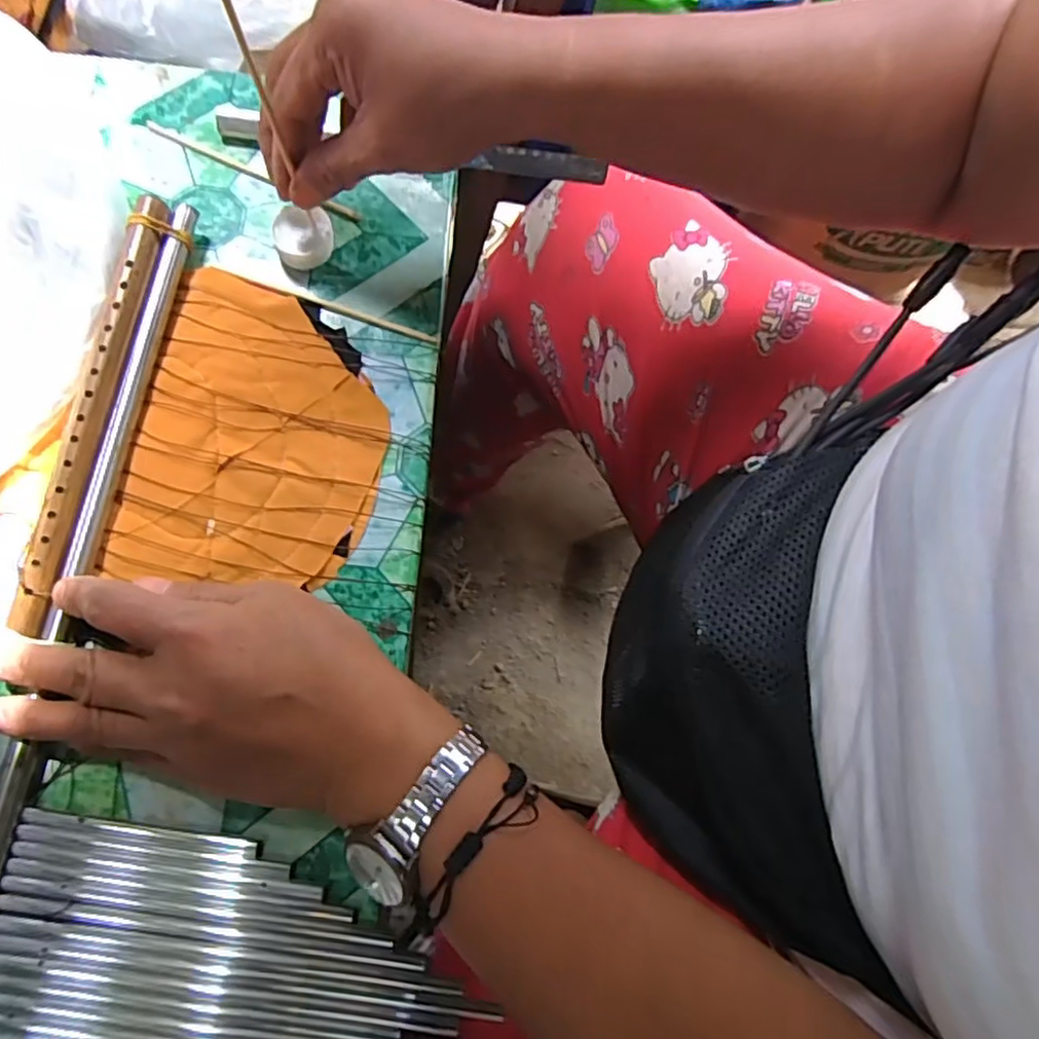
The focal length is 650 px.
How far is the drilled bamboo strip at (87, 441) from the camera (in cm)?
30.1
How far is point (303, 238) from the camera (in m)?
0.326
